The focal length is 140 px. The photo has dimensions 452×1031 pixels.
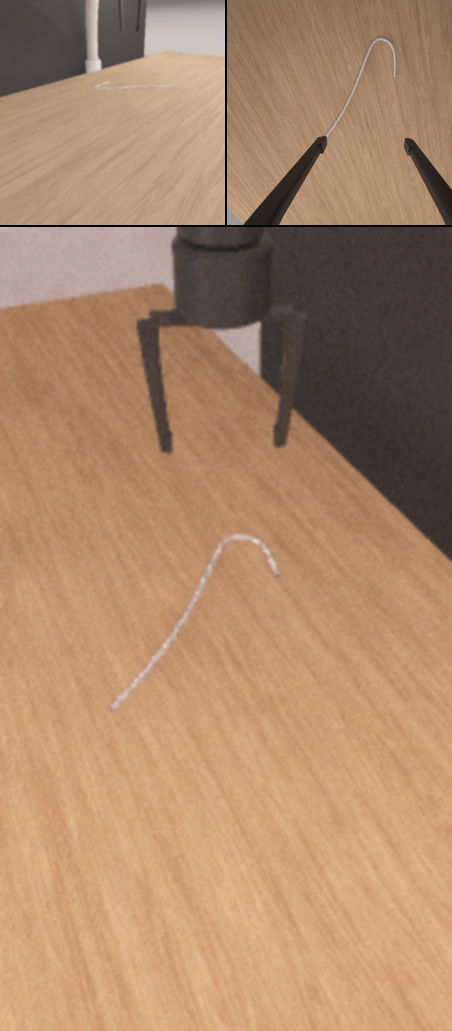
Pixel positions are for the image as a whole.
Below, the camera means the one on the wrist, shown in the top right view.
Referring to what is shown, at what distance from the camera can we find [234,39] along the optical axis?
0.36 meters

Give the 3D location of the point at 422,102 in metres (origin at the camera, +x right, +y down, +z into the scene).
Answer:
(0.208, -0.024, 0.319)

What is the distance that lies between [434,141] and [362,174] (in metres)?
0.23

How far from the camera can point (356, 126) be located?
379 millimetres

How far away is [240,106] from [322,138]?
344 mm

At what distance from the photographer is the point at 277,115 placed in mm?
411

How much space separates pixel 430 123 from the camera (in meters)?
0.33

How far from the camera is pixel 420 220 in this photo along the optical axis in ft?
1.52

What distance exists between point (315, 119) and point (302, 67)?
13.3 cm

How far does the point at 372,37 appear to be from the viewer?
0.29 metres

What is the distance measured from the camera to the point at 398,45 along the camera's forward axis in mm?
288

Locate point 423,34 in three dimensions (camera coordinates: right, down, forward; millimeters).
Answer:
(181, -167, 269)

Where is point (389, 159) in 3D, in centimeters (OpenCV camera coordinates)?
(15.0, 13.8, 39.6)

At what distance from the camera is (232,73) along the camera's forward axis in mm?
391

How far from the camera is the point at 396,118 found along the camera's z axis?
0.35 meters

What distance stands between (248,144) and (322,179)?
233 mm
